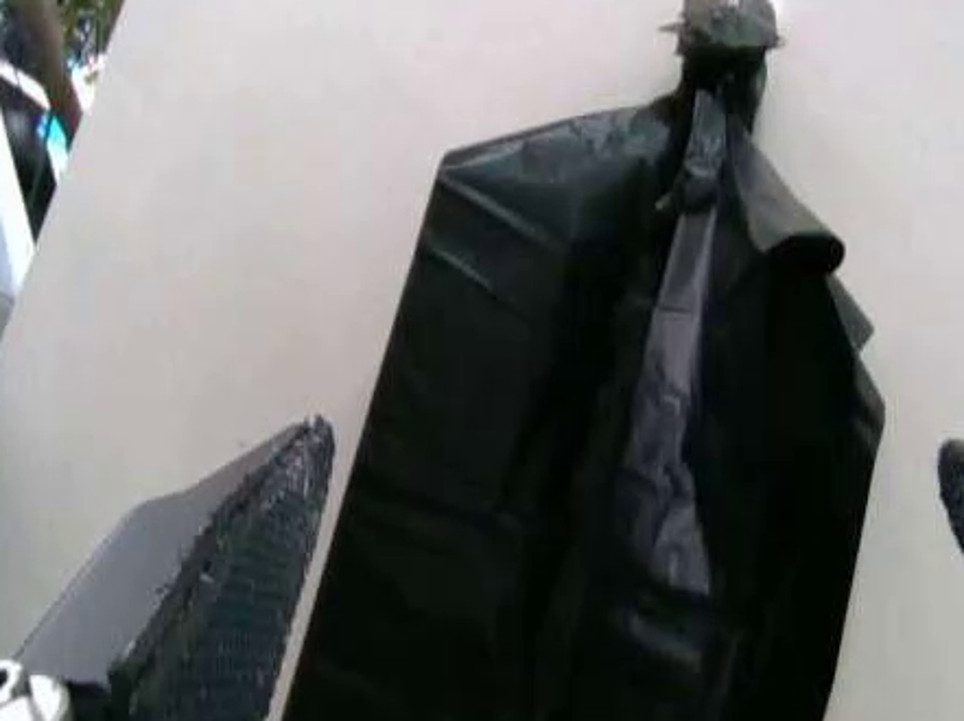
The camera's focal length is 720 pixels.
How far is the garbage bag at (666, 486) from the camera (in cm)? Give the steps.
Actual span: about 27.7 cm
Opposite edges: (371, 411), (858, 535)
Span in the image = sqrt((858 - 371)^2 + (535 - 411)^2) = 503 px
Depth = focal length * actual span / span in the image = 720 * 27.7 / 503 = 39.7 cm
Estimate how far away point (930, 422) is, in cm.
42.7
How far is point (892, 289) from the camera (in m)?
0.446
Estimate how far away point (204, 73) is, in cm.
62.7
